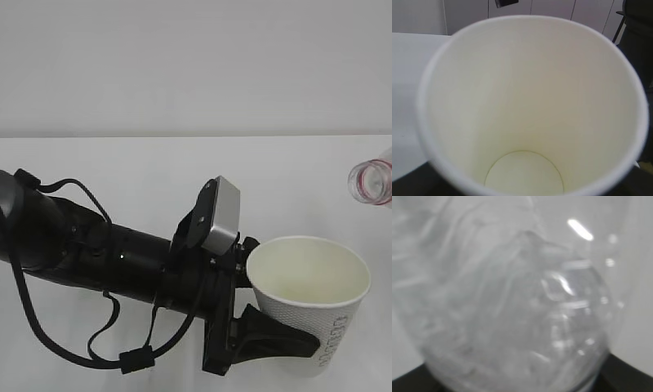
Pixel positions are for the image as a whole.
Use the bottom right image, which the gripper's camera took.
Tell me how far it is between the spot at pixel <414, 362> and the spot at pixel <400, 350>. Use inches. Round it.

roughly 1 in

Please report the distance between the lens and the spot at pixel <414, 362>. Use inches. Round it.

It's roughly 10 in from the lens.

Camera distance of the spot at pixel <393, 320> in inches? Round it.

The camera is 10 in from the spot at pixel <393, 320>.

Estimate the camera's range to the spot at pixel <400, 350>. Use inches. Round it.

That's 10 in.

